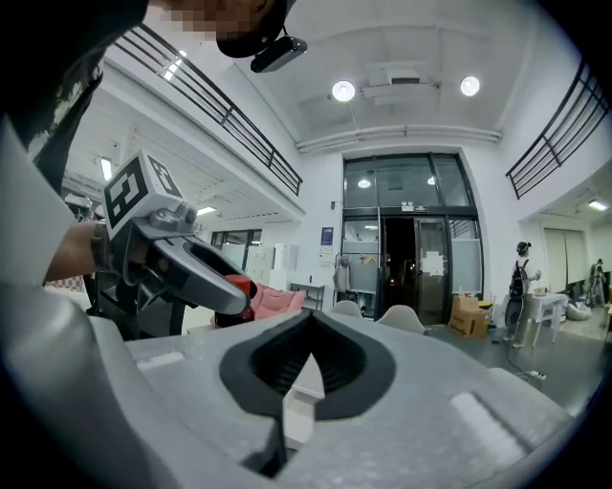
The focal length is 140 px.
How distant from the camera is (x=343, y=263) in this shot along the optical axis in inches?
128.08

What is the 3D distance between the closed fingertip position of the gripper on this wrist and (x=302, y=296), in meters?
1.454

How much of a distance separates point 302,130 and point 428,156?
4.067 metres

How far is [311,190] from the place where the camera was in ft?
13.404

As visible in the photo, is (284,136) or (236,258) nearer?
(284,136)

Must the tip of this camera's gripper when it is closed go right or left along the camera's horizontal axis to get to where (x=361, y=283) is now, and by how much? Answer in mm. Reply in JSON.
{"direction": "right", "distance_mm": 1273}

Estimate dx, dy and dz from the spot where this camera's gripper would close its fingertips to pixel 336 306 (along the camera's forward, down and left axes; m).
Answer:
(1.500, 0.720, -0.322)

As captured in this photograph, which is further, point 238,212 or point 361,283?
point 238,212

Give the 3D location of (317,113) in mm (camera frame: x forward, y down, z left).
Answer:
(3648, -4002, -265)

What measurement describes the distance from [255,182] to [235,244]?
11.838 feet

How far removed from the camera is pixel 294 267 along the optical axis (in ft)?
12.129

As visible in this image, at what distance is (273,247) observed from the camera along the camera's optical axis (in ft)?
12.324

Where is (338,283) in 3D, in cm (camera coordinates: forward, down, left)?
(312.8, 95.0, -63.9)

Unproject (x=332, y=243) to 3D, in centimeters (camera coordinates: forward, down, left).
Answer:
(353.7, 5.5, -56.5)

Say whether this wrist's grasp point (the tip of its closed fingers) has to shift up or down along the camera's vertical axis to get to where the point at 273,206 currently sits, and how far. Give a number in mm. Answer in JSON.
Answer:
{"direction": "up", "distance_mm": 836}

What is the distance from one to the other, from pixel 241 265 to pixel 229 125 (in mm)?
4295

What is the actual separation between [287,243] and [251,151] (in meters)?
2.474

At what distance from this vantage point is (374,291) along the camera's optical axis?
10.343 ft

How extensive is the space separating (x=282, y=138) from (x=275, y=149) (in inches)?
33.50

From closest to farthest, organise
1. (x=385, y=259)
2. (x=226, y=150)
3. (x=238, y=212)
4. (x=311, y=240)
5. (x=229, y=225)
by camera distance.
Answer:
(x=226, y=150), (x=385, y=259), (x=311, y=240), (x=238, y=212), (x=229, y=225)

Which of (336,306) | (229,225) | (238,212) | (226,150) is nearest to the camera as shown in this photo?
(336,306)

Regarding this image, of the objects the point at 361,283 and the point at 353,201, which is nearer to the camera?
the point at 361,283

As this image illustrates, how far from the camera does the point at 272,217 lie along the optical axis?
14.400 ft

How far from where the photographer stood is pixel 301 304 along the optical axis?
54.15 inches

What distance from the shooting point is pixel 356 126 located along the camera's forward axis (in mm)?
3502

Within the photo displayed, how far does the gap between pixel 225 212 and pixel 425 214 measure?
5.907 metres

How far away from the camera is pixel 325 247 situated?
3.575 meters
